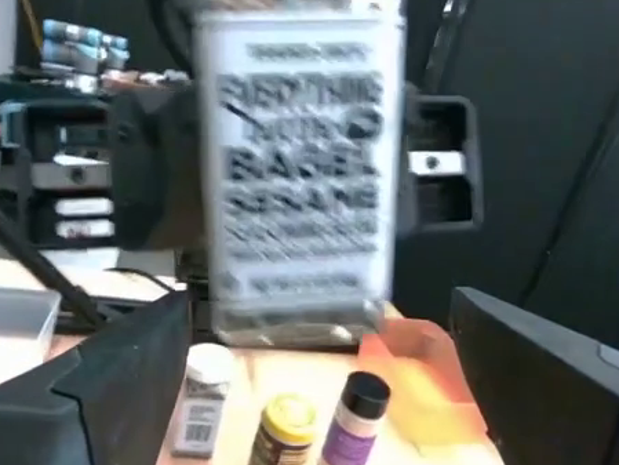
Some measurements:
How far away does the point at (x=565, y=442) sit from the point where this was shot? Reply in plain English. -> Relative to the camera, the point at (x=565, y=442) sits at a depth of 7.1 centimetres.
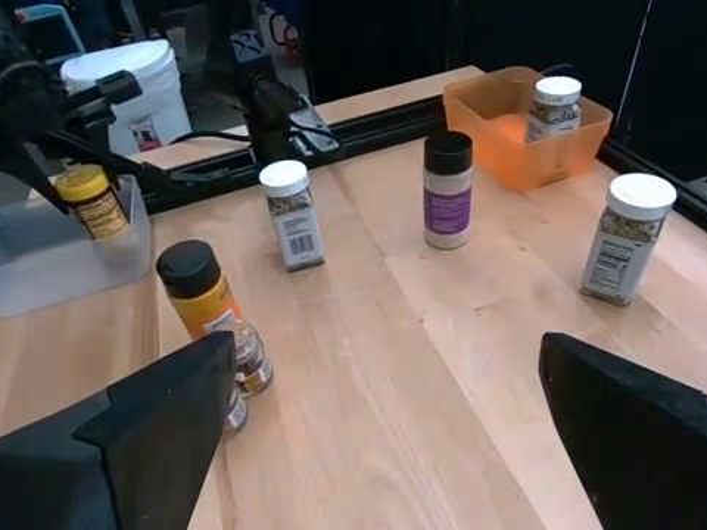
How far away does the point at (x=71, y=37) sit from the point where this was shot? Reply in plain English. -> Relative to the camera, the point at (x=71, y=37) sits at a depth of 203.5 centimetres.
